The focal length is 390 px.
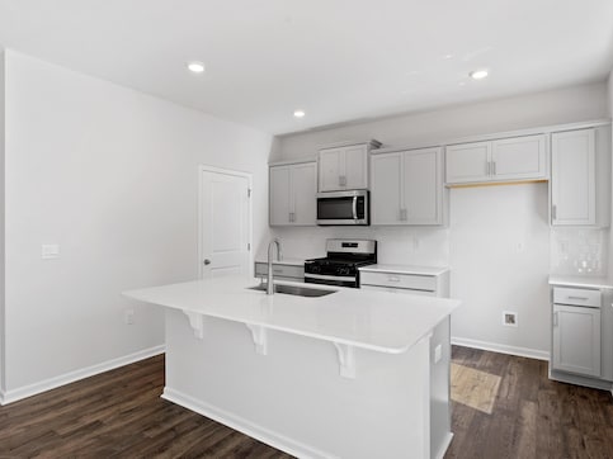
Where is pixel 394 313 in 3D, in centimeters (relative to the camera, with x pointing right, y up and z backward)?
(46, -44, -200)

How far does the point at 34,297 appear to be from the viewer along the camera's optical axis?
314 centimetres

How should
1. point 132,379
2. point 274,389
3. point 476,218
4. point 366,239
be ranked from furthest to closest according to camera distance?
point 366,239 → point 476,218 → point 132,379 → point 274,389

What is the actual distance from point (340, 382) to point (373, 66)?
2468 millimetres

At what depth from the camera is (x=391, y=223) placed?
14.4 feet

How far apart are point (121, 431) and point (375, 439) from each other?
1.66 meters

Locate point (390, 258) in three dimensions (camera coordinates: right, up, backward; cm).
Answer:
(103, -35, -469)

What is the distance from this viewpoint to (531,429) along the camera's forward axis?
249cm

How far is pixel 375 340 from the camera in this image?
157 centimetres

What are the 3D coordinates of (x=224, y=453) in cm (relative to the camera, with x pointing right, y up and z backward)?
(-48, -132, -229)

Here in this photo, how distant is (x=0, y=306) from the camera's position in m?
3.02

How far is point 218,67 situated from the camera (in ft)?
10.7

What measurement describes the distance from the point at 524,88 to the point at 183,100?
3.42 meters

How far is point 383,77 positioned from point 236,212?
98.2 inches

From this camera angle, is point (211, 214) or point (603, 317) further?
point (211, 214)

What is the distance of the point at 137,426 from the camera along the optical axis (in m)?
2.59

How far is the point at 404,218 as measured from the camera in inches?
168

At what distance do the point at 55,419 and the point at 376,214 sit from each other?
3444 millimetres

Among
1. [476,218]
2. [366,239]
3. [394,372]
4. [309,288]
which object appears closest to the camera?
[394,372]

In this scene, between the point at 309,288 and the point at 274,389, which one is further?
the point at 309,288

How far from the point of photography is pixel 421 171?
163 inches

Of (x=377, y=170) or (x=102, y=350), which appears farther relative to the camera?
(x=377, y=170)

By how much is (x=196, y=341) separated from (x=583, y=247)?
354 centimetres
